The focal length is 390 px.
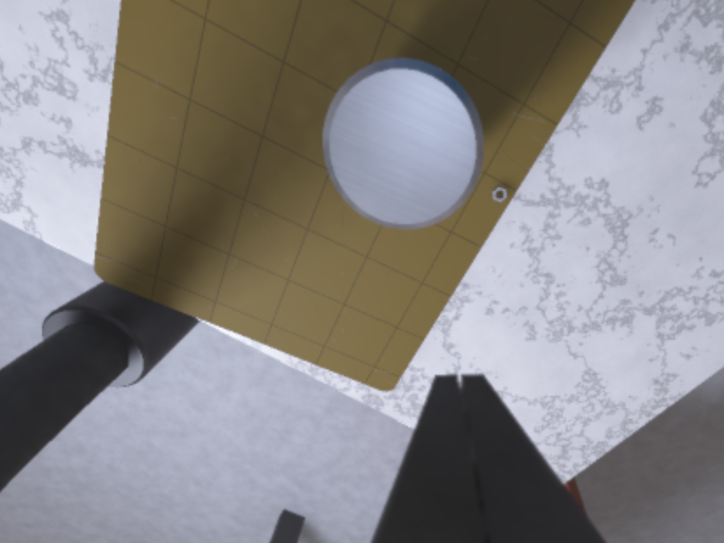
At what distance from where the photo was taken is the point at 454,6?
24.4 centimetres

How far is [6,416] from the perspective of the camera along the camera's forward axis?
29.1 cm

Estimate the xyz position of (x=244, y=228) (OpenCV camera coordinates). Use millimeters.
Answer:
(-88, -32, 336)

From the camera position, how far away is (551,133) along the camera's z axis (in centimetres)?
26.0

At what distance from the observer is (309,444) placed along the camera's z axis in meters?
1.700

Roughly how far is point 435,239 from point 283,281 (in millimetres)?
135

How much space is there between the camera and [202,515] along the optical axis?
2.041 m

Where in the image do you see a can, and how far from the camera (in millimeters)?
(404, 144), 178 millimeters

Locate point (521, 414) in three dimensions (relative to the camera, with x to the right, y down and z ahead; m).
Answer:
(0.165, 0.147, 0.371)

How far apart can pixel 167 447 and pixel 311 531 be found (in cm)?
81.2

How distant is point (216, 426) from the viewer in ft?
5.699

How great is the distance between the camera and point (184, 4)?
0.277 m

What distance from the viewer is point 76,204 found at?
35.6 cm
